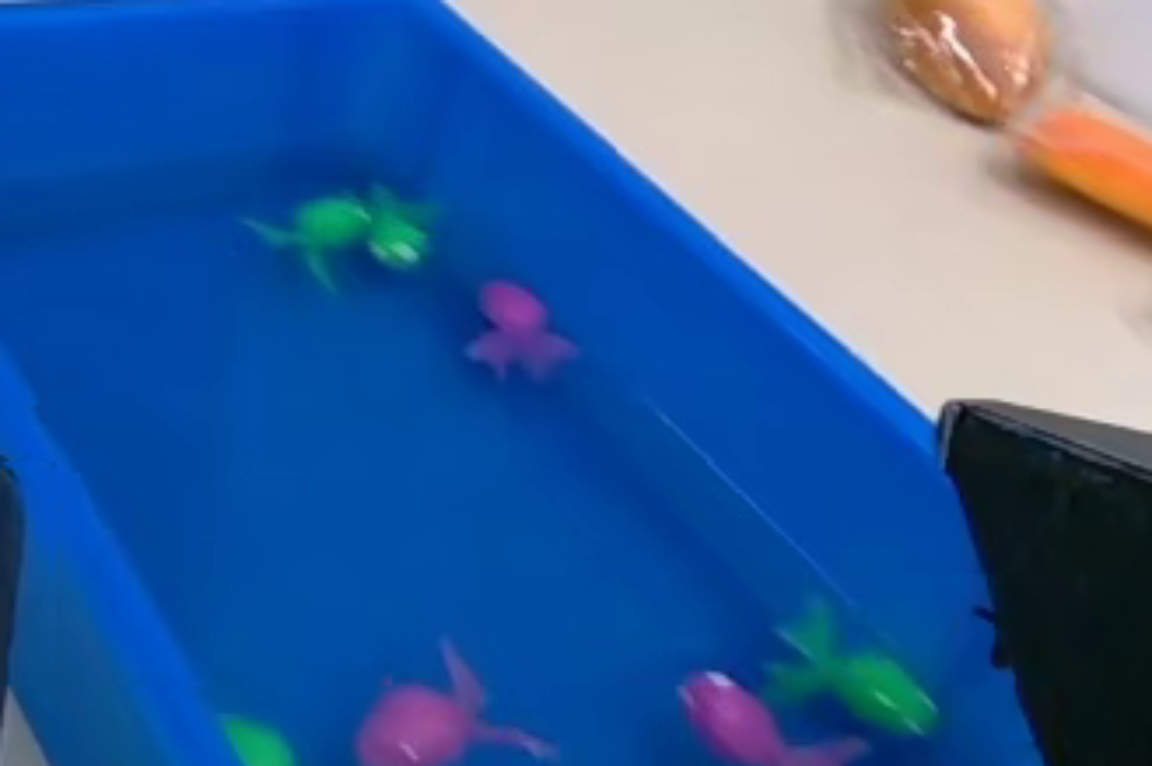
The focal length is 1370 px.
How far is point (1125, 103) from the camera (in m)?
0.67
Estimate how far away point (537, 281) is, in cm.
37.6
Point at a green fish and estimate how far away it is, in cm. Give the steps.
Location: (870, 683)
Opposite edges: (782, 631), (902, 733)
Apparent span = sqrt((902 - 782)**2 + (733 - 631)**2) = 157 px
Physical span ~ 3.5 cm
Depth = focal length * physical span / apparent span = 1370 * 3.5 / 157 = 30.5 cm
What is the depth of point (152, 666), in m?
0.21
